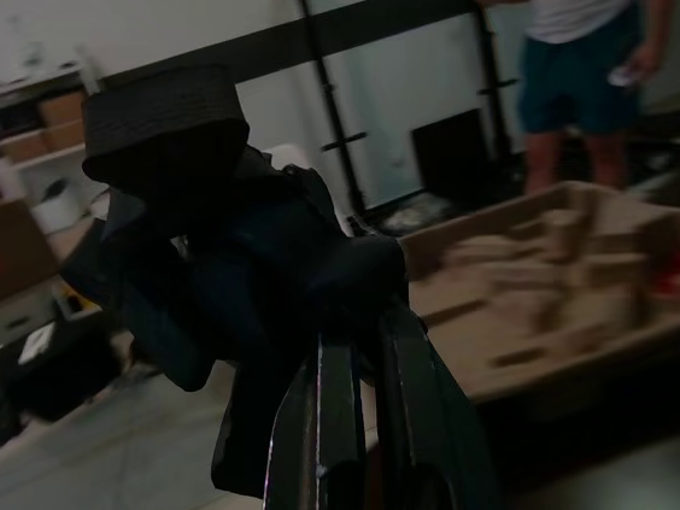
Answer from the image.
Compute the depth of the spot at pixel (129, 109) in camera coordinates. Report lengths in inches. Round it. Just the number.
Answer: 4
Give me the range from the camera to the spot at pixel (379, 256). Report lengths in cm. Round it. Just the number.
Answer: 11
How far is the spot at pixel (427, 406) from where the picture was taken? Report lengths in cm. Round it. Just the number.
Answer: 8
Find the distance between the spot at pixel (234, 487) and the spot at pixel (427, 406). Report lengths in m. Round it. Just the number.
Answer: 0.08
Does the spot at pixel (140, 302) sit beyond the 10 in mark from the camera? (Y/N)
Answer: N
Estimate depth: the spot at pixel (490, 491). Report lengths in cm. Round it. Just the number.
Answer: 7
